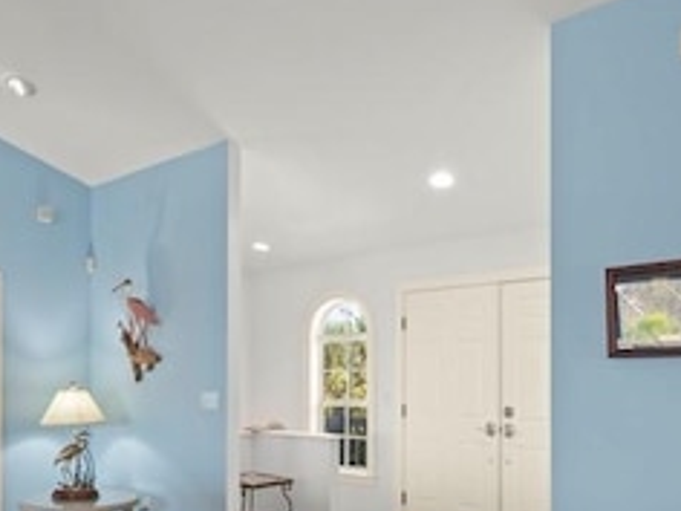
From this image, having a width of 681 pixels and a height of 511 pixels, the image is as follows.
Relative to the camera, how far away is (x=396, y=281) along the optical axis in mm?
6060

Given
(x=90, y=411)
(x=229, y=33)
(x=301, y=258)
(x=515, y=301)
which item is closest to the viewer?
(x=229, y=33)

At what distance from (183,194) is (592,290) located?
107 inches

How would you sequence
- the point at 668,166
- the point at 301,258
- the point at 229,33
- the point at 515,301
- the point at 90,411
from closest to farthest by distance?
the point at 668,166
the point at 229,33
the point at 90,411
the point at 515,301
the point at 301,258

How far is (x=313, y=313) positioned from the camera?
21.5ft

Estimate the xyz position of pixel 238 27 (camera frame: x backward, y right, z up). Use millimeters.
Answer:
(-3471, -529, 1034)

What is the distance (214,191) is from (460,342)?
235 centimetres

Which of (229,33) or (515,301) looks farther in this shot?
(515,301)

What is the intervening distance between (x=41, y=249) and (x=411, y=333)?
3038 mm

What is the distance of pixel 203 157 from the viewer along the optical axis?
4.62 meters

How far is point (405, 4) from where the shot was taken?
328cm

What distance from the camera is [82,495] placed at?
156 inches

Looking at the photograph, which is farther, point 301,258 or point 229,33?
point 301,258

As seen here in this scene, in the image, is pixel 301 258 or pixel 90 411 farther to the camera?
pixel 301 258

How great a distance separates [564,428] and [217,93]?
8.14 ft

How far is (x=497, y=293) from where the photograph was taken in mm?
5555

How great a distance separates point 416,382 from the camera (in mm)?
5844

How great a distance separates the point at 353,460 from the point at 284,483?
55.9 inches

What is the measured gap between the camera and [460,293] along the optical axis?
573 cm

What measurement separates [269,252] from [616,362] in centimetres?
398

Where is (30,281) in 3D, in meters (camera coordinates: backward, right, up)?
(-4.84, -2.31, -0.20)

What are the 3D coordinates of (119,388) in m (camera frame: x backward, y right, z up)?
(-4.90, -1.68, -1.01)

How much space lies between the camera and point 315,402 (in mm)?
6443
